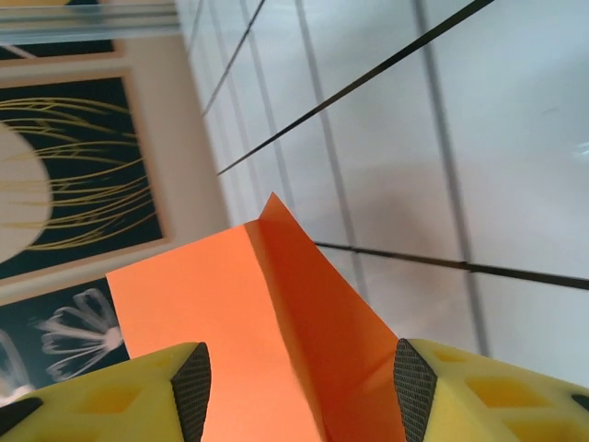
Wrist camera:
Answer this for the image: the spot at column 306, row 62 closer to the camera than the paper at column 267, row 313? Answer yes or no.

No.

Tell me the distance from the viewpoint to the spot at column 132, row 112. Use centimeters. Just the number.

67.0

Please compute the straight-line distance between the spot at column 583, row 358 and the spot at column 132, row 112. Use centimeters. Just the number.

72.4

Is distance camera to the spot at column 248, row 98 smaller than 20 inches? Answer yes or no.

Yes.

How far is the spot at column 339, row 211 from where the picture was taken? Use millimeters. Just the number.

261

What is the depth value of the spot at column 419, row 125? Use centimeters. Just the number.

16.7

